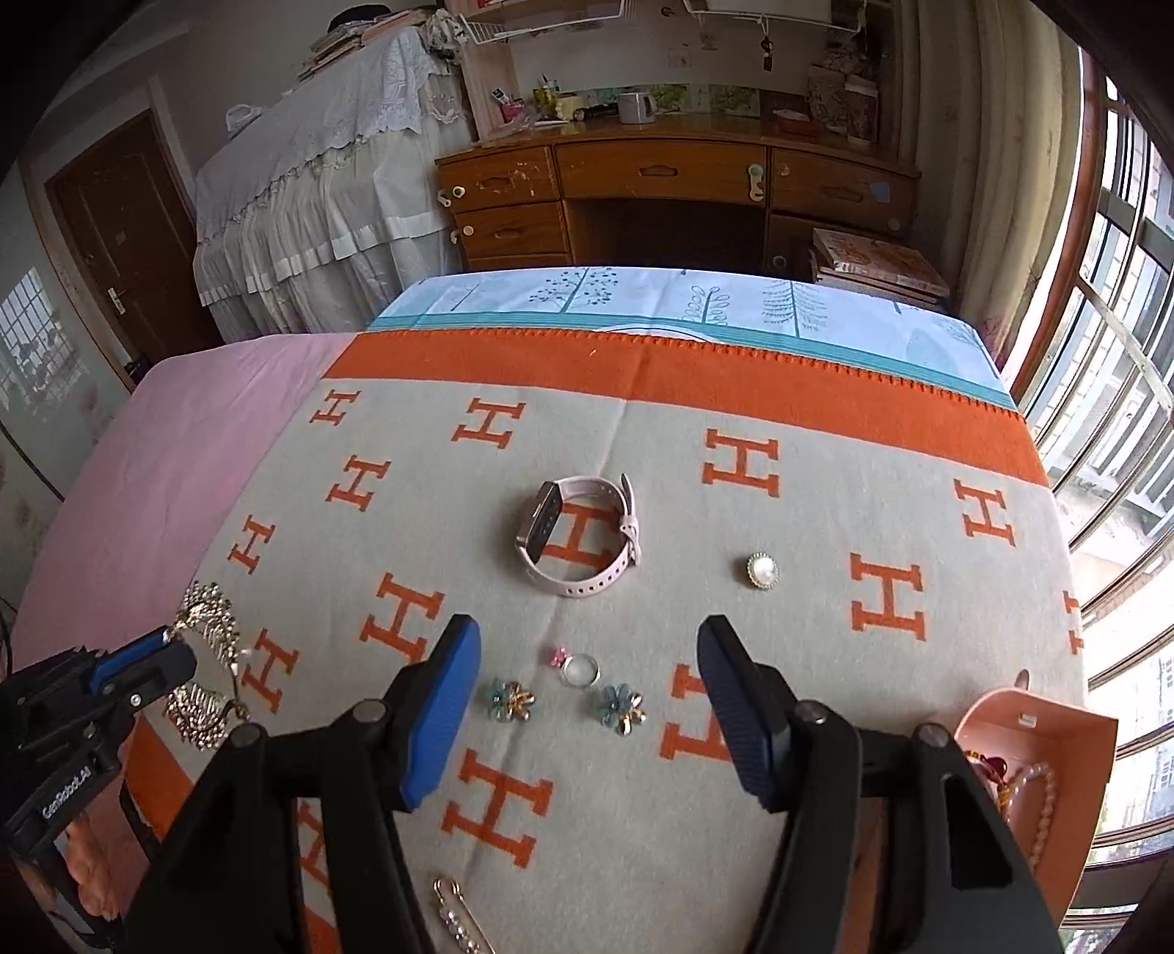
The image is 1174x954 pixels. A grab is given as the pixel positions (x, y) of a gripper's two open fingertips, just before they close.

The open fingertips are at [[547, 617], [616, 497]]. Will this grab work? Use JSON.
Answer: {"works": false, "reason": "finger_hits_object"}

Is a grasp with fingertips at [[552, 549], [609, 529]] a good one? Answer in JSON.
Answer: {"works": false, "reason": "too_narrow"}

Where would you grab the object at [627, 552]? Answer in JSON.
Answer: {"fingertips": [[503, 563], [658, 514]]}

